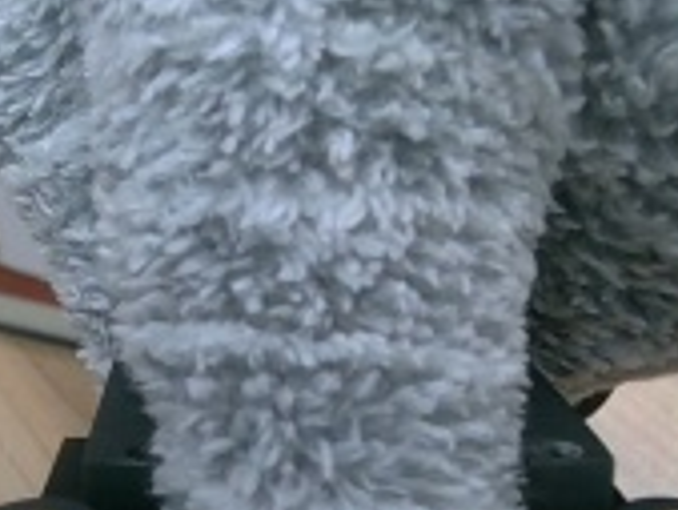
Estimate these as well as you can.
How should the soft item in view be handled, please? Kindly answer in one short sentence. Grip it gently but firmly, taking care not to snag or pull its fibres.
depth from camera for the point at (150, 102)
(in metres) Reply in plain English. Looking through the camera, the point at (150, 102) is about 0.067 metres away.
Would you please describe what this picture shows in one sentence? A fluffy grey fabric item fills most of the view, with black gripper parts at the bottom and a light wood-toned surface partly visible behind it.
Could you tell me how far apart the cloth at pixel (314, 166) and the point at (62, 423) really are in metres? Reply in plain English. The cloth at pixel (314, 166) and the point at (62, 423) are 0.135 metres apart.
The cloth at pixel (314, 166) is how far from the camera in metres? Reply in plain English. The depth of the cloth at pixel (314, 166) is 0.066 metres.
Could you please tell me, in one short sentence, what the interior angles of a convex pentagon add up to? The interior angles of a convex pentagon add up to 540 degrees.
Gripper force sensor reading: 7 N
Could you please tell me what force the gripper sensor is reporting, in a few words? It reports 7 N.
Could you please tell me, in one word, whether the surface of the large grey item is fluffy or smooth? Fluffy
